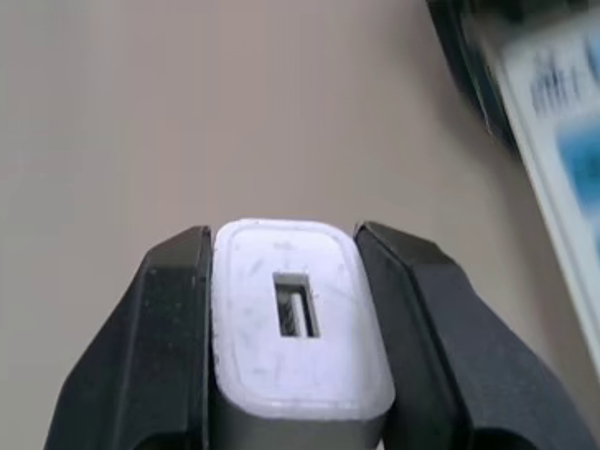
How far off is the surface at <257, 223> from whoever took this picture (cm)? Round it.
10 cm.

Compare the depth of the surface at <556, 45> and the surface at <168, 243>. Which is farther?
The surface at <556, 45>.

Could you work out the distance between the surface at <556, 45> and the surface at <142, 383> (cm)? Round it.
25 cm.

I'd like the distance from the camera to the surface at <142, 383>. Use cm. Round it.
6 cm.

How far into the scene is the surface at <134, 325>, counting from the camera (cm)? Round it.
7 cm.

